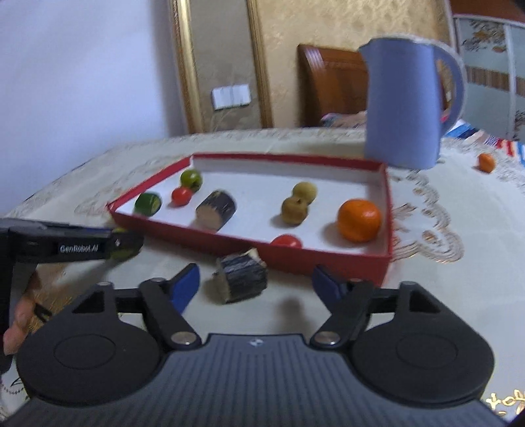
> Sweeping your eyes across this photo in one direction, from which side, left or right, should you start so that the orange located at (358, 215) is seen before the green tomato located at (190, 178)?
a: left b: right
b
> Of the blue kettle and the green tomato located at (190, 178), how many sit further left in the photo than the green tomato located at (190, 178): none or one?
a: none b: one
a
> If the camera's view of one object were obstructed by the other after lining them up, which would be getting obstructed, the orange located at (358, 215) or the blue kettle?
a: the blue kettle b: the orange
a
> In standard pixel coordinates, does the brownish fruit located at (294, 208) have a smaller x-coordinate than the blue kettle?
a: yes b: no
a
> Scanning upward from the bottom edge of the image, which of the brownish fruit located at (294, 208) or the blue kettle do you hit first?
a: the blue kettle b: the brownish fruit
b
